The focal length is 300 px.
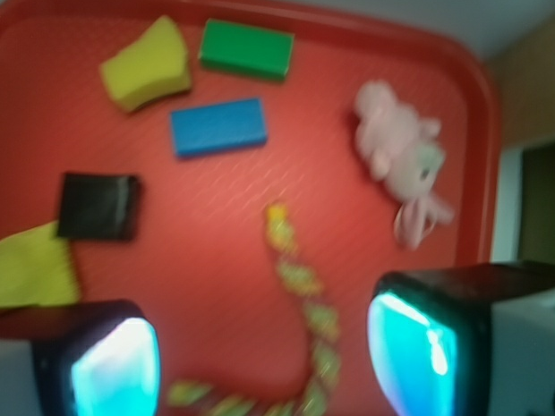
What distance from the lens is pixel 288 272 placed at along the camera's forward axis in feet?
0.712

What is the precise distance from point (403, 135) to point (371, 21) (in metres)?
0.095

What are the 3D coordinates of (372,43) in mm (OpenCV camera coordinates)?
(76, -131, 232)

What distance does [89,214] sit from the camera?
19.3 centimetres

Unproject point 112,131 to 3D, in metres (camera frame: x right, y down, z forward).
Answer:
(-0.126, -0.058, 0.217)

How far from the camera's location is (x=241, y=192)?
0.223m

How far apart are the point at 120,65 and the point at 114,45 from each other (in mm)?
40

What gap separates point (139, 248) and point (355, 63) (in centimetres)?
22.4

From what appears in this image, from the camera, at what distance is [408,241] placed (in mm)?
228

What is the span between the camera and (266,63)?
0.728 feet

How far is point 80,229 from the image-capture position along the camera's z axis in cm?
19.2

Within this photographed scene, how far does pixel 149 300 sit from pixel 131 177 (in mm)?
90

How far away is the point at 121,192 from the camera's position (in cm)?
19.5

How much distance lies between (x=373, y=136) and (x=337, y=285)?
0.375 ft

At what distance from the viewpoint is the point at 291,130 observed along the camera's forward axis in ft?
0.758

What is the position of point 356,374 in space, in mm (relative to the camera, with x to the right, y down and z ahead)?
(61, 127, 220)

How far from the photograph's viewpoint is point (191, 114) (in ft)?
0.700

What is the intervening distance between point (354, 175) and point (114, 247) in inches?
7.50
